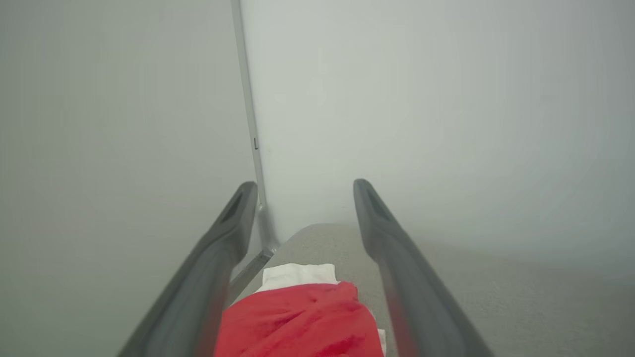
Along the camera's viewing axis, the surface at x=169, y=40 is 48 cm out.
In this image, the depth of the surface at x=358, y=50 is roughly 55 cm.
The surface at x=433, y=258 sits 42 cm from the camera.
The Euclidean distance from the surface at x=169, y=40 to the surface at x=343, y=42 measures 37 cm.
